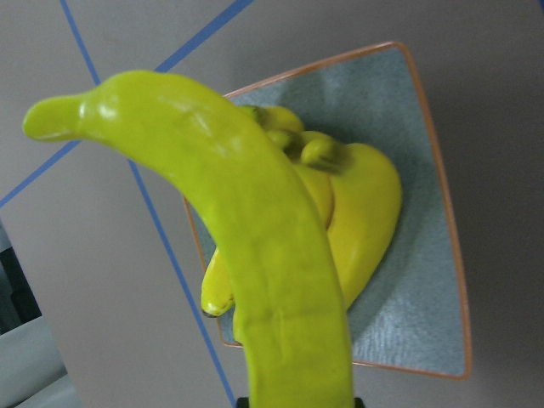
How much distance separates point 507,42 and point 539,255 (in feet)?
0.45

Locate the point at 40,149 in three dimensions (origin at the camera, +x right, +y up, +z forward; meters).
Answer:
(-0.332, 0.081, 0.565)

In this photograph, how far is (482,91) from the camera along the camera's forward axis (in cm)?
25.3

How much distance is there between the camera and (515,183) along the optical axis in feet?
0.84

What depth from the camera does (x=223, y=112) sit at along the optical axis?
0.12m

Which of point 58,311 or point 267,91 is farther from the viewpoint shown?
point 58,311

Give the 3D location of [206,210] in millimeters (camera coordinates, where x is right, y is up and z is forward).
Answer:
(-21, -2, 124)

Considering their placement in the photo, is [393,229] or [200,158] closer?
[200,158]

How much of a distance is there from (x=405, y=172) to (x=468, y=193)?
6.4 cm

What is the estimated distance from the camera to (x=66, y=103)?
138mm

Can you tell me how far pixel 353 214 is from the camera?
242 mm

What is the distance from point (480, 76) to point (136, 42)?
329 mm

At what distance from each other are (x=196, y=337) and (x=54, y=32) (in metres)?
0.41

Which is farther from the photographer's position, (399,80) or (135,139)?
(399,80)

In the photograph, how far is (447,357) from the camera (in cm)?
24.2

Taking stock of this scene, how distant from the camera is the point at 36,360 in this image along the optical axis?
1.01m

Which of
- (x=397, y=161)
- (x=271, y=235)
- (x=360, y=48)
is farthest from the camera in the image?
(x=360, y=48)

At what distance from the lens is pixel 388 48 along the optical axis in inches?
8.49

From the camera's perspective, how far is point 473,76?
10.00 inches

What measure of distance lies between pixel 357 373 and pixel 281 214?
0.29 m

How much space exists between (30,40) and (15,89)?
8.7 centimetres

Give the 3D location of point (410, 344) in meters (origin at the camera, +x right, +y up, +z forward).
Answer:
(0.091, -0.091, 0.259)

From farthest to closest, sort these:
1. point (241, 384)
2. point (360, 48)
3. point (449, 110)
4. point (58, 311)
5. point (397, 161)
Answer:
point (58, 311) → point (241, 384) → point (360, 48) → point (449, 110) → point (397, 161)
